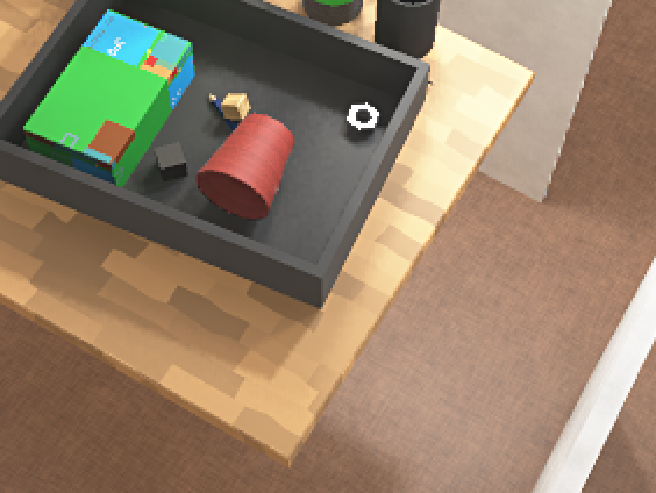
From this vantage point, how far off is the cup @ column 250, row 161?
128 centimetres
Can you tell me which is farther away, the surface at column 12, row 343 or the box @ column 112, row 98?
the surface at column 12, row 343
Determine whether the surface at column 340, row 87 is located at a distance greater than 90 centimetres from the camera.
yes
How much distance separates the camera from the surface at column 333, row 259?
125 centimetres
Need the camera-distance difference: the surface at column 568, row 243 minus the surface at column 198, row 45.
72 centimetres
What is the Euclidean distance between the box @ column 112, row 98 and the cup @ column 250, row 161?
18 centimetres
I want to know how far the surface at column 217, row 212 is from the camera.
135 centimetres
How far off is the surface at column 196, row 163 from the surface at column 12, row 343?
83 centimetres
